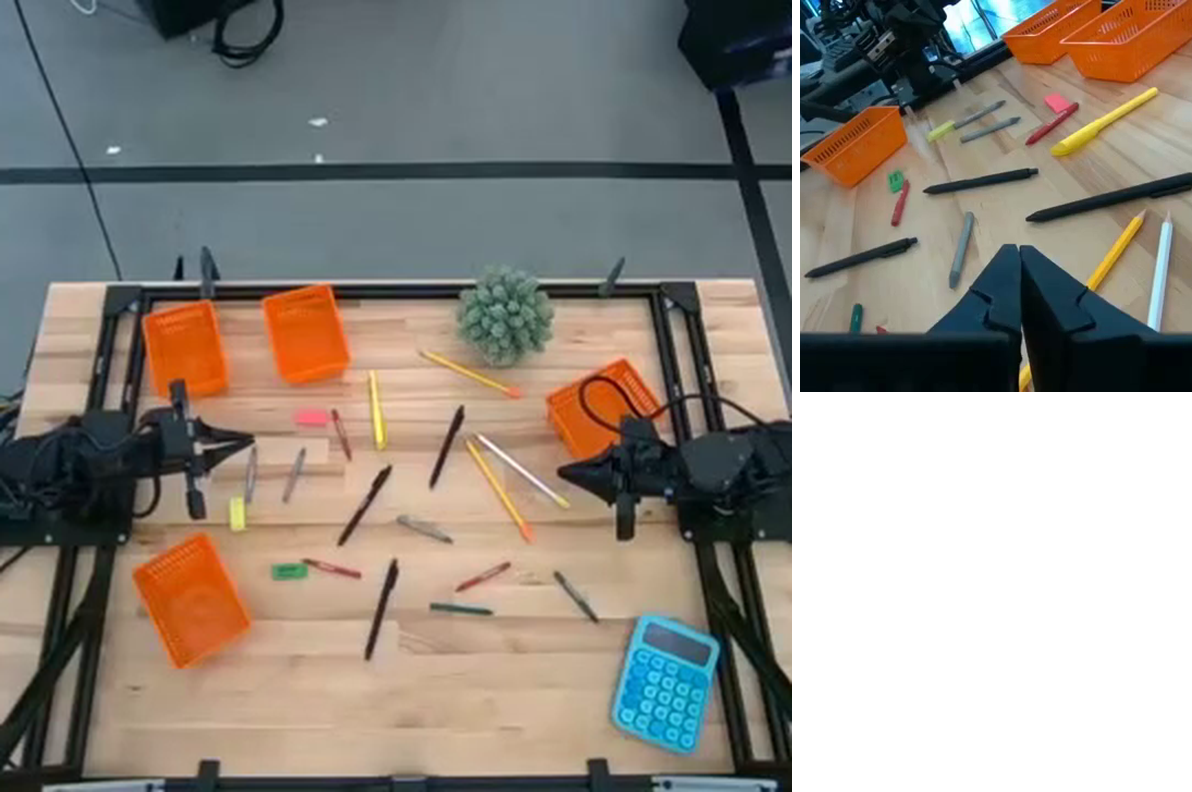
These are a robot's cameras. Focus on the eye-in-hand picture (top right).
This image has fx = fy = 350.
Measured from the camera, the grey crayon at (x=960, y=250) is 31.9 cm away.
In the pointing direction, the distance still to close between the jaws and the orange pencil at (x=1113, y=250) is 12.6 cm.
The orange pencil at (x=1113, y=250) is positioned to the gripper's right.
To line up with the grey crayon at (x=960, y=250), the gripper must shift left.
